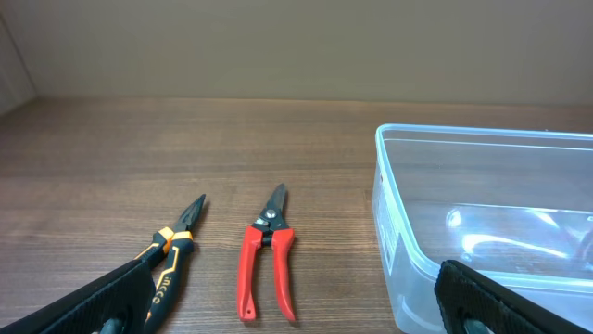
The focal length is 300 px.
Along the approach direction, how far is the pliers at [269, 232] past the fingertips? 0.182 meters.
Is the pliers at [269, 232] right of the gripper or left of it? Left.
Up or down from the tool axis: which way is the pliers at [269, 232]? Down.
